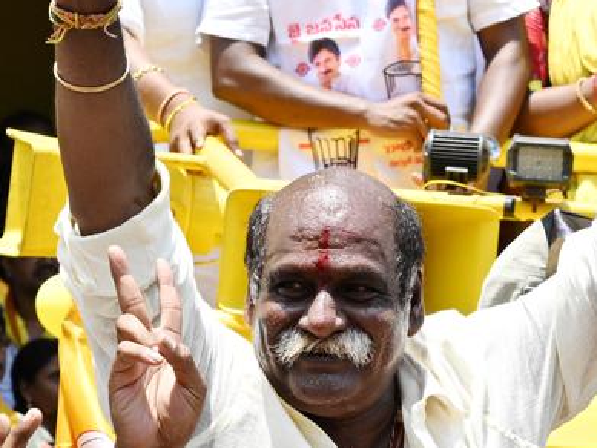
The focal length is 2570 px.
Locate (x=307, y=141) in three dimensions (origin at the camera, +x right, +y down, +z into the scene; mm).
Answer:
(20, -176, 5531)

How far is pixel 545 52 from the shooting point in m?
6.09

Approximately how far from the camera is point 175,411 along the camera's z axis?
3.18 meters

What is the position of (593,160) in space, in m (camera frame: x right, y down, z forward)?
(0.63, -0.14, 5.48)

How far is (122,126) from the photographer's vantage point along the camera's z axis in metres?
3.46

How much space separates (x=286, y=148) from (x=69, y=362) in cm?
97

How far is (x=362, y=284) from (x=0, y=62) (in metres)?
11.1

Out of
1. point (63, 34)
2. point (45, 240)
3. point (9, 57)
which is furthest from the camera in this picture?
point (9, 57)

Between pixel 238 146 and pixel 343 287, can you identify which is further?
pixel 238 146

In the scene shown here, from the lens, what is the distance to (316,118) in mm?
5484

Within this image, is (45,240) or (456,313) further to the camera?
(45,240)

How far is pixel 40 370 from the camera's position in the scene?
7072mm

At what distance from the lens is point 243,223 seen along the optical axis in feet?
15.0

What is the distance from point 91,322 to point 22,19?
1105cm

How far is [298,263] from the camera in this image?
3.52 m

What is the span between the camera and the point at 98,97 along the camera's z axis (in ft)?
11.4

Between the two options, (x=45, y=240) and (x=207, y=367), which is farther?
(x=45, y=240)

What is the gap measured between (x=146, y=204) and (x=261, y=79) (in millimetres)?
2052

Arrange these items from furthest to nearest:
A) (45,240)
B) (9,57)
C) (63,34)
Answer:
(9,57), (45,240), (63,34)

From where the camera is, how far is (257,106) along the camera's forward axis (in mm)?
5571

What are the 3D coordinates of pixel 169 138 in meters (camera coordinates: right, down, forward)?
(-0.26, -0.17, 5.31)

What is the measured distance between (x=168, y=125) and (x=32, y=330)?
288cm

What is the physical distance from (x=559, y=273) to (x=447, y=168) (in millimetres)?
1038
